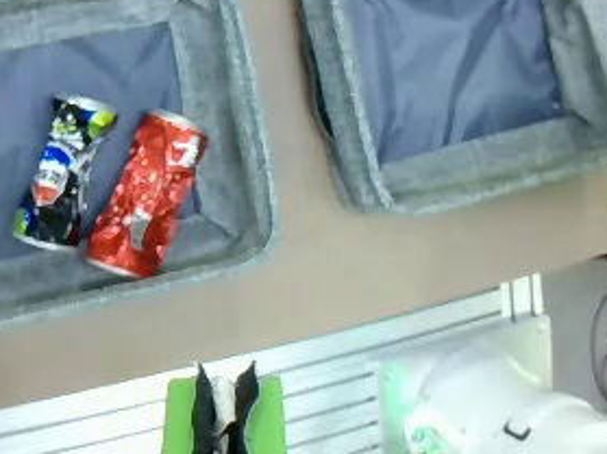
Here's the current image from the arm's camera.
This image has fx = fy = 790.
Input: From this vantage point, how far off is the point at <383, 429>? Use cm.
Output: 88.0
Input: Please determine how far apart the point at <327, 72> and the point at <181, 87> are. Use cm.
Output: 11.5
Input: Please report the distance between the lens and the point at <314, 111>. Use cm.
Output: 64.9
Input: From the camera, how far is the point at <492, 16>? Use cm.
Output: 69.9
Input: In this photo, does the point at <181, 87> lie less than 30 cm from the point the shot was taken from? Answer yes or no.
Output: no
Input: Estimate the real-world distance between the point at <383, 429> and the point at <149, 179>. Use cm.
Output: 46.0
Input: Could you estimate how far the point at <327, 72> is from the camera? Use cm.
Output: 61.3
